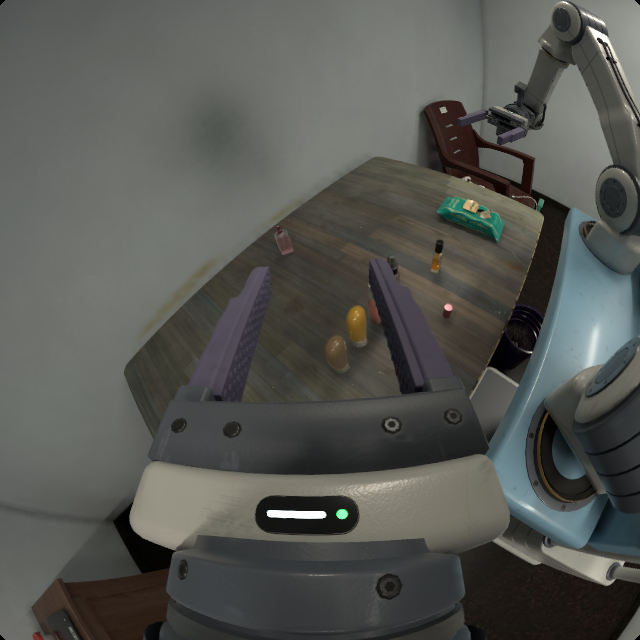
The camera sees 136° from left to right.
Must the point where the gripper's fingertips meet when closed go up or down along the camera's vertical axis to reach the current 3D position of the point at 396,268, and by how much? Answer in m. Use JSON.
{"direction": "up", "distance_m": 0.068}

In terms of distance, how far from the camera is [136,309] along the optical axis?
25.45 inches

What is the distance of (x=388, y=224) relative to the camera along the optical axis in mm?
711

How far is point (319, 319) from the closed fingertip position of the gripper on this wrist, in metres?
0.419

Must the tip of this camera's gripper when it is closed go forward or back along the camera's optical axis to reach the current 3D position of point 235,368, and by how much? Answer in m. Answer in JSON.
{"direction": "back", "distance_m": 0.070}

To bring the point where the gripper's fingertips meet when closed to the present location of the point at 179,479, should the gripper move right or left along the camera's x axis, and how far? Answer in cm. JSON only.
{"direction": "left", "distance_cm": 3.0}

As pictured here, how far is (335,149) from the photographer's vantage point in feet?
2.784

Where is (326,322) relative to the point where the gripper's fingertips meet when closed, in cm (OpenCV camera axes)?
(1.4, 3.4, 41.0)

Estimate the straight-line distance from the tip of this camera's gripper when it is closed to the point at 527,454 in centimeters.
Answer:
24.5

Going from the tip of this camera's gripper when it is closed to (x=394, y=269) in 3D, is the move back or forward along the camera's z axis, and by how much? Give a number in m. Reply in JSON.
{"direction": "forward", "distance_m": 0.321}

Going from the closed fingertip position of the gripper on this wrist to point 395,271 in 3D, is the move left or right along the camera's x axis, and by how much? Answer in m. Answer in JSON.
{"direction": "right", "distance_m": 0.143}

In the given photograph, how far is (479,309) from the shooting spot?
51.3 cm

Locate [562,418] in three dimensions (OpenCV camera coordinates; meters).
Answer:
(0.225, 0.091, 0.167)

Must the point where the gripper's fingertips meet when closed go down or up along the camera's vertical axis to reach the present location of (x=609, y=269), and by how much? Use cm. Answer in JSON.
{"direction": "up", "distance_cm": 5.2}

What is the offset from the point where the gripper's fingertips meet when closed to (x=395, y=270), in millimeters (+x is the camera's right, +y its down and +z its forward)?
(142, -65, 324)

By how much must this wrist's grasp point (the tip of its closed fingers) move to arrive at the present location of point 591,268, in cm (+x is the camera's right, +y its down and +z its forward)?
(41.0, -4.9, 8.9)

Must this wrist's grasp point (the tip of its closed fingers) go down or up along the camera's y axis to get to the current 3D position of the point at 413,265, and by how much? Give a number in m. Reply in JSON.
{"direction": "up", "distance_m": 0.102}
